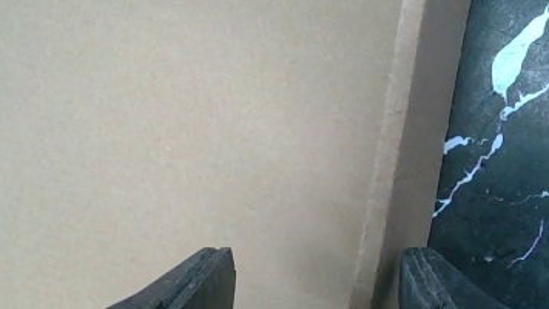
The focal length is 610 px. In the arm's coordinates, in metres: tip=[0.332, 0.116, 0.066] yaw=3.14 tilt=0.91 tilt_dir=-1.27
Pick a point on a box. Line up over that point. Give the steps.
Box: pixel (150, 39)
Going straight down, the gripper lands at: (370, 239)
Error right in the image: about -0.082 m
Error up in the image: about 0.070 m
Image right, in the arm's axes = (cos(yaw), sin(yaw)) = (cos(3.14), sin(3.14)) = (-1.000, 0.002)
Image up, in the arm's axes = (-sin(yaw), cos(yaw)) = (-0.002, -1.000)
Move = error right * image right + error up * image up = -0.082 * (-1.000, 0.002) + 0.070 * (-0.002, -1.000) = (0.082, -0.070) m
New position = tip + move = (0.332, 0.116) + (0.082, -0.070) = (0.414, 0.046) m
Length of the move = sqrt(0.082^2 + (-0.070)^2) = 0.108 m
Lined up before moving (within 0.02 m)? 0.108 >= 0.02, so no
